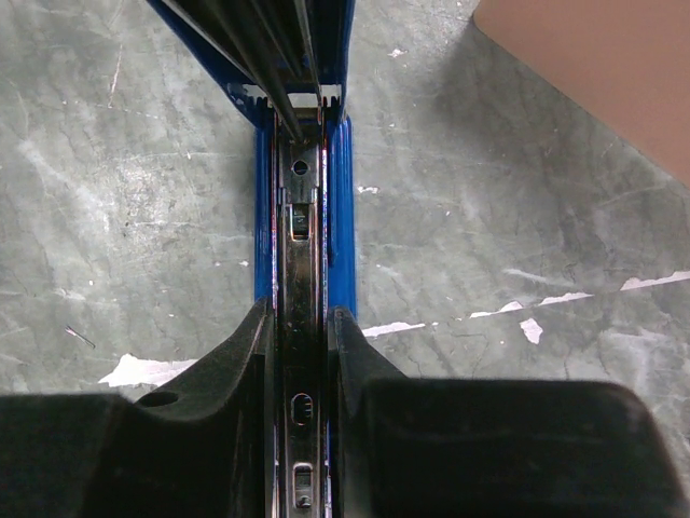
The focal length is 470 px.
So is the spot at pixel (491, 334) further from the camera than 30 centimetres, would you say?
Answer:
no
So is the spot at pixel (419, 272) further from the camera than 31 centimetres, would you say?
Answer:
no
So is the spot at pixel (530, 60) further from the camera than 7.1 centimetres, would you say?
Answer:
yes
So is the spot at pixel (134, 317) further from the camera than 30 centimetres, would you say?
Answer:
no
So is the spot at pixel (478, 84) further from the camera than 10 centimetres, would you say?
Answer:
yes
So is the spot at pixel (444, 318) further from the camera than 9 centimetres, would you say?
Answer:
yes
